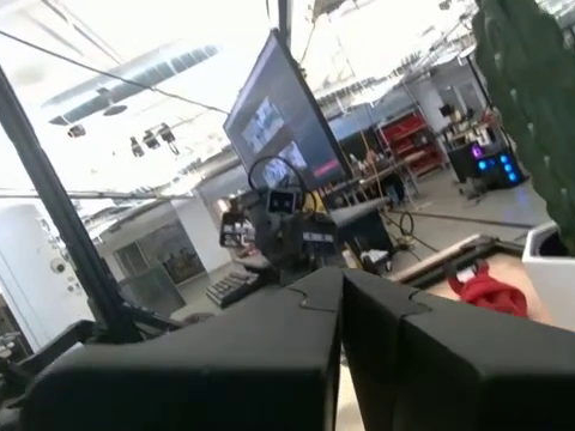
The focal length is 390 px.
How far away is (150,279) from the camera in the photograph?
240.7 cm

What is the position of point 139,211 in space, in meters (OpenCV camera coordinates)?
(-1.866, -0.052, 4.994)

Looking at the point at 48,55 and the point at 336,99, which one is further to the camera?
the point at 336,99

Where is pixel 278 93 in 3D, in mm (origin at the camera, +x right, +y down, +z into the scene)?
(-25, -358, 1151)

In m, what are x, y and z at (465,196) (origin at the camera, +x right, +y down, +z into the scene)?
(2.429, -0.253, 5.192)

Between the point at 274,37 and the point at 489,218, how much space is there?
144.05 inches

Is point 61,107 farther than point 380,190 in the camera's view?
No

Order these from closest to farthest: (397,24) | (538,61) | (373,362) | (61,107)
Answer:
(373,362)
(538,61)
(61,107)
(397,24)

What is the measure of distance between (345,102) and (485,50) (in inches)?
204.15

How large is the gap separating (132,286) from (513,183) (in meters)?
4.549

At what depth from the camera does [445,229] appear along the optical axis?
431.2 centimetres

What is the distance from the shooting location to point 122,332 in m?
0.752

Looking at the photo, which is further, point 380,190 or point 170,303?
point 380,190

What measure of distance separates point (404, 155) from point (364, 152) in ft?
1.824

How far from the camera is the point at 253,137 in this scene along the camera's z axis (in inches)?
56.60

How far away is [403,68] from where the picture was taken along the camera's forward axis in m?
5.238

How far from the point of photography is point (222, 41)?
4.655 m

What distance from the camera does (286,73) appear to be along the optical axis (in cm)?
106.6

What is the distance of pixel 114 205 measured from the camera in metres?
4.957

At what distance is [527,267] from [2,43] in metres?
4.569

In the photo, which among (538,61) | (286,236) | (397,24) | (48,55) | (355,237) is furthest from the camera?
(397,24)

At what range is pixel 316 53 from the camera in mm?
5205

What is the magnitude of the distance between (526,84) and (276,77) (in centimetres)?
90.5
